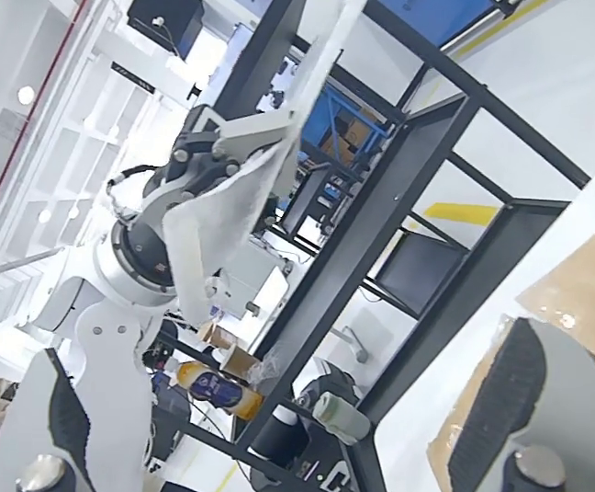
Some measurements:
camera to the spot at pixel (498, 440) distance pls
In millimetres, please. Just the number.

77

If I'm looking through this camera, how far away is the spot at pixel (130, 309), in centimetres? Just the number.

34.5

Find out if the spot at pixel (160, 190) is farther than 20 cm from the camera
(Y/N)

Y

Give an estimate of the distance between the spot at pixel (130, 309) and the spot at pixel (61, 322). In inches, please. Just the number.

2.3

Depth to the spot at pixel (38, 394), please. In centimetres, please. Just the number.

9.2

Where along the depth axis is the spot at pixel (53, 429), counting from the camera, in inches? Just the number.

3.3

